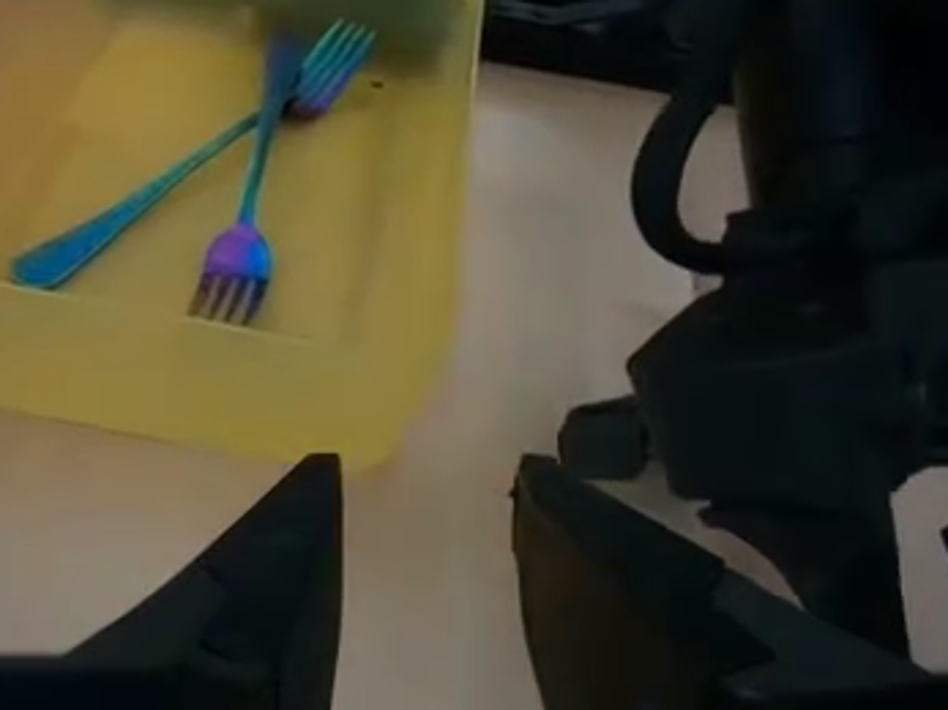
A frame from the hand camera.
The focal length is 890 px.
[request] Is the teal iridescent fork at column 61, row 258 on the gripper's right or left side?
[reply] Left
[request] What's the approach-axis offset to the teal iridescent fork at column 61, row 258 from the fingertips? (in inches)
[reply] 8.7 inches
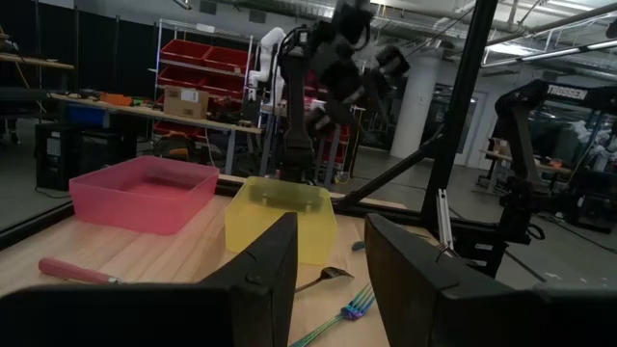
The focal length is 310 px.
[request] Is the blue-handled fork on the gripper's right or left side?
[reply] Right
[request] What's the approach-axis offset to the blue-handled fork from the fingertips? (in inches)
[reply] 8.9 inches
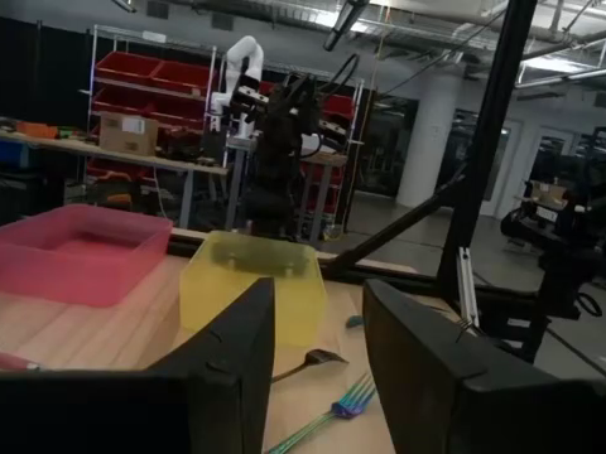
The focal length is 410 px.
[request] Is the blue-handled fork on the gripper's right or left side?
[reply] Right
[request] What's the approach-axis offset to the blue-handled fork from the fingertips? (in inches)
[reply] 8.9 inches
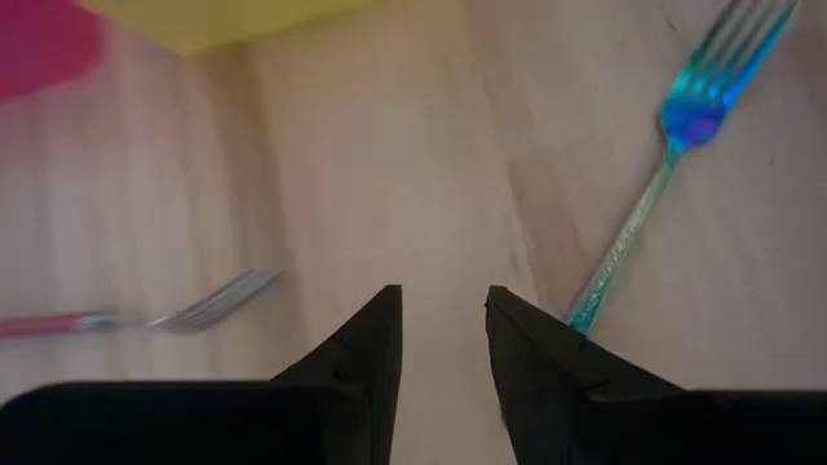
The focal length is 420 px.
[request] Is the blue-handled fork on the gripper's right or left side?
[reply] Right
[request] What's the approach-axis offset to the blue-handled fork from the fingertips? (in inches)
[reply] 4.2 inches
